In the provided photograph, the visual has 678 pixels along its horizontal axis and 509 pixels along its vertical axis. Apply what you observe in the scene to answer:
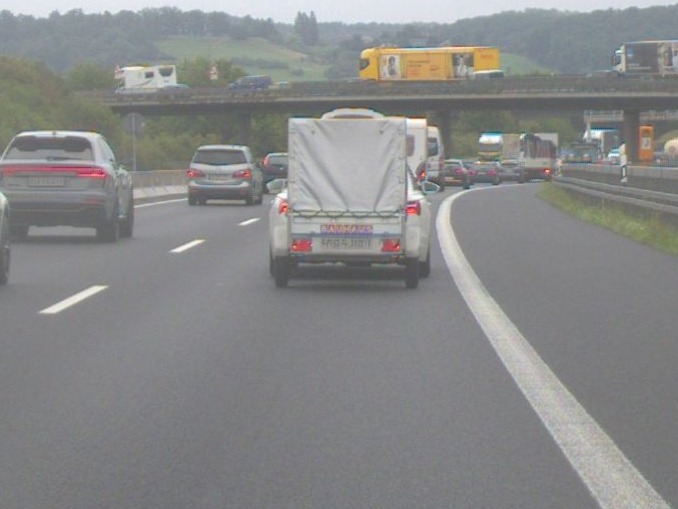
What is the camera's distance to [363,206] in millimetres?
35239

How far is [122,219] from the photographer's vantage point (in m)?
52.5

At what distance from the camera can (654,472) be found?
15849mm

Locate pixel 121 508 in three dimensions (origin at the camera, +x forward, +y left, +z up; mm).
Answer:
(14029, 891, -1030)

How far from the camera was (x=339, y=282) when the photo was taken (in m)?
35.4

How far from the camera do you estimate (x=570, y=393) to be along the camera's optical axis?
20.6 metres

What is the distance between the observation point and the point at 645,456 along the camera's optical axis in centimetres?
1650

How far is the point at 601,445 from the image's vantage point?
17173 millimetres

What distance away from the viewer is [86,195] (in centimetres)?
5159

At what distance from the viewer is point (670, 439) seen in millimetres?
17626

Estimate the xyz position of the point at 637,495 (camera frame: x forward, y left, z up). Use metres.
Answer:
(14.83, -1.29, -1.03)
